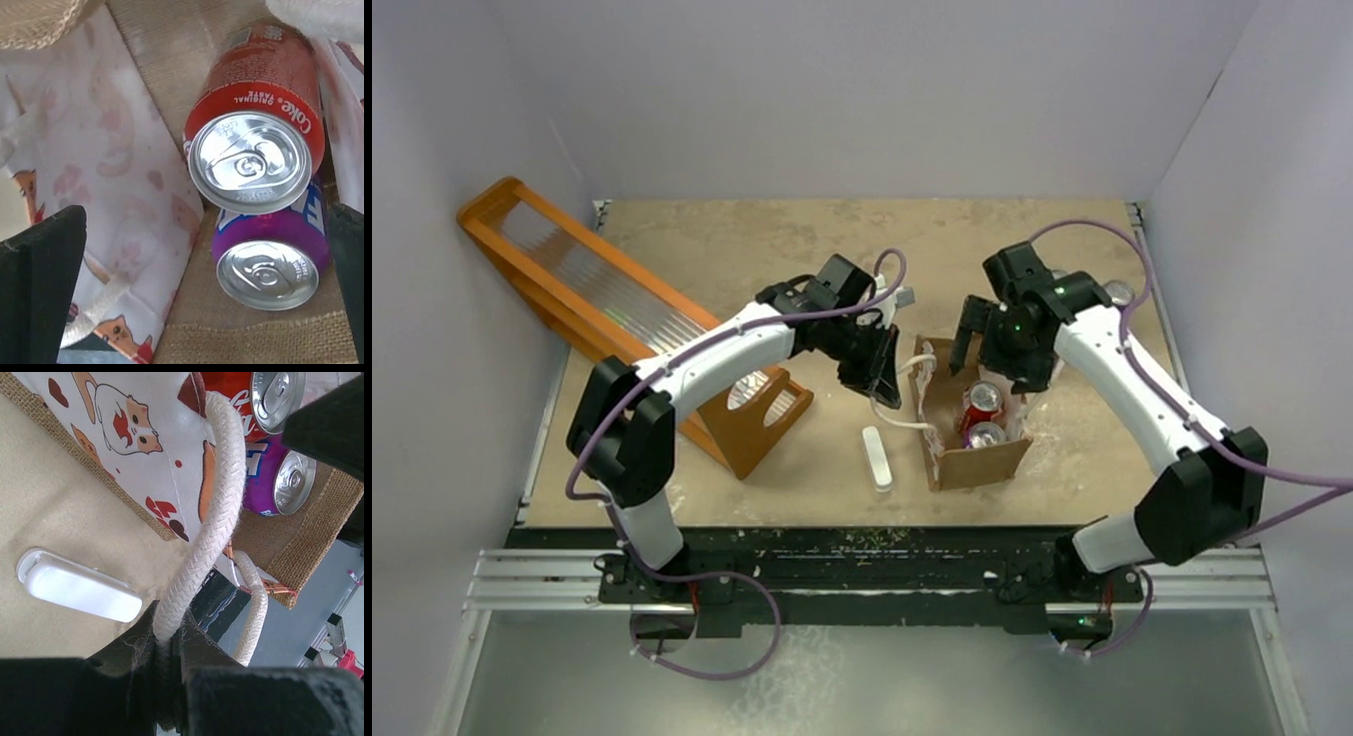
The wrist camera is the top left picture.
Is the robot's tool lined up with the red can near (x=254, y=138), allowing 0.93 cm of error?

no

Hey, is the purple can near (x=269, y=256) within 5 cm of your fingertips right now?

no

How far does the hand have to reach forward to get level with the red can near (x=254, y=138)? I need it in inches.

1.4

